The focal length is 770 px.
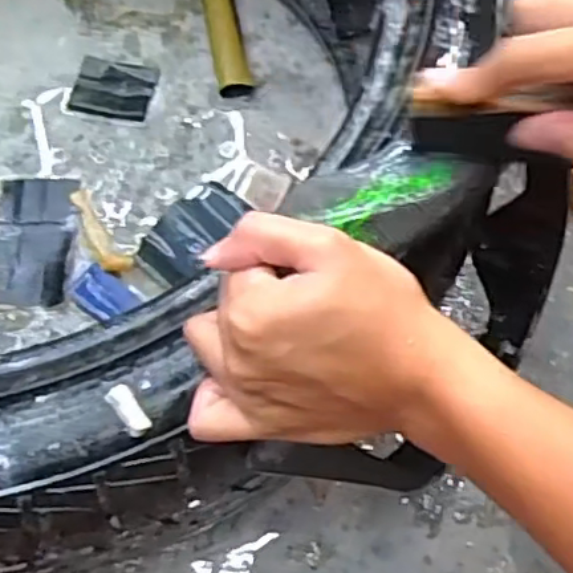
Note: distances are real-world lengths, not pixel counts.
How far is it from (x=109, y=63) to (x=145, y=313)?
419 millimetres

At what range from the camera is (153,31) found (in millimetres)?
739

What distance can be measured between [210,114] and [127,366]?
39.9 centimetres

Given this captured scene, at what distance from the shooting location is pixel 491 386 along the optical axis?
0.968ft

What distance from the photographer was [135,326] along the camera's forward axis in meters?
0.375

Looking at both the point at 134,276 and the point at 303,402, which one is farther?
the point at 134,276

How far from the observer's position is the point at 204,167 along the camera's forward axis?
2.256 ft

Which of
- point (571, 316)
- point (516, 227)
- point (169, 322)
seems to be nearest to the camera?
point (169, 322)

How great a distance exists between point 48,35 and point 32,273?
0.806 ft

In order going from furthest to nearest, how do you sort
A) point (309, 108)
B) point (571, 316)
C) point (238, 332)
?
point (309, 108) > point (571, 316) > point (238, 332)

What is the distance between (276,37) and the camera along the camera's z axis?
28.97 inches

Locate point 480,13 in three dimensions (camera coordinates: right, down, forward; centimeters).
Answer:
(11.1, -15.6, 43.8)

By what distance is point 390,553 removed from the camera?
1.867ft

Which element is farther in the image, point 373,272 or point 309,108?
point 309,108

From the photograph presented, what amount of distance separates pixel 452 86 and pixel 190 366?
0.556ft

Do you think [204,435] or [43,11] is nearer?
[204,435]

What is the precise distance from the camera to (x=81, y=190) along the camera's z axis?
67.4 cm

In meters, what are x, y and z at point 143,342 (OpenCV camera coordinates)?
(-0.067, 0.026, 0.365)

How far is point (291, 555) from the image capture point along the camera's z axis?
56.3 cm

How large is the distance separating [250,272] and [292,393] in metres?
0.052

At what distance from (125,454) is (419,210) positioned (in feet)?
0.559

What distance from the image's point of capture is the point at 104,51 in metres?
0.726

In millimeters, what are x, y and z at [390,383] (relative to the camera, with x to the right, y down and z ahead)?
(42, 39, 309)
